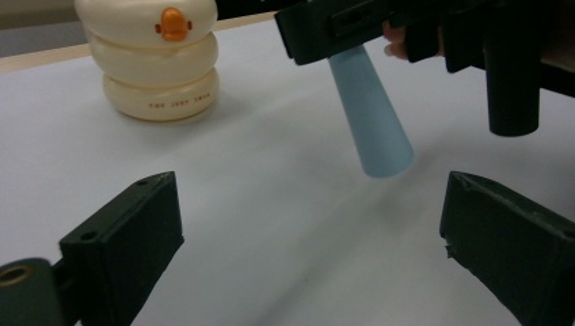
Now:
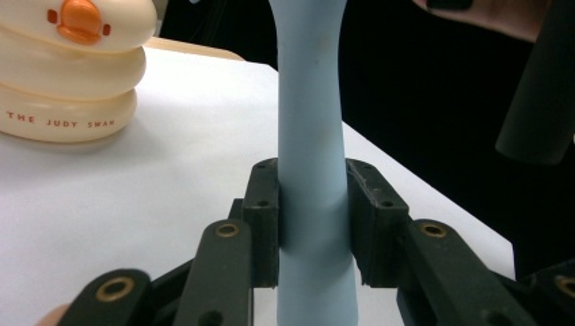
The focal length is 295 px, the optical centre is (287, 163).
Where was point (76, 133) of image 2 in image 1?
[190, 108]
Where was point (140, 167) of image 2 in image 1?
[236, 122]
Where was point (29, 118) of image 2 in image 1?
[161, 105]
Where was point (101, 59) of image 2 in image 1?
[190, 48]
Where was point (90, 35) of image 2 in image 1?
[181, 33]
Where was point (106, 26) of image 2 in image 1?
[189, 22]
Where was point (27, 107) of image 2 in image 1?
[158, 98]
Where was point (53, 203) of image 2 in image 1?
[192, 155]
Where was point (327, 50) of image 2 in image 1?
moved
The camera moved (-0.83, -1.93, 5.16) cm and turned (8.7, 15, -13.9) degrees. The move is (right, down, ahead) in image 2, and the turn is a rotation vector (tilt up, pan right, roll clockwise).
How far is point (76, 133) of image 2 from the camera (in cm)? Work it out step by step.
Match in image 1: (190, 108)
Lens distortion: small
Without the rotation = (190, 108) rotated by (-8.7, -15, 13.9) degrees = (112, 116)
Disparity in x = 112 - 76 = 36 px
Pixels from centre = 112 - 287 = -175 px
Depth = (focal length * move right - pixels from centre * move ahead) / disparity = (295 * (-0.83) - (-175) * 5.16) / 36 = (-244.85 - (-903)) / 36 = 658.15 / 36 = 18.3 cm
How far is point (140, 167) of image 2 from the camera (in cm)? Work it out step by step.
Match in image 1: (236, 122)
Lens distortion: small
Without the rotation = (236, 122) rotated by (-8.7, -15, 13.9) degrees = (160, 144)
Disparity in y = 144 - 167 = -23 px
Pixels from centre = 144 - 163 = -19 px
Depth = (focal length * move down - pixels from centre * move ahead) / disparity = (295 * (-1.93) - (-19) * 5.16) / (-23) = (-569.35 - (-98.04)) / (-23) = -471.31 / (-23) = 20.5 cm
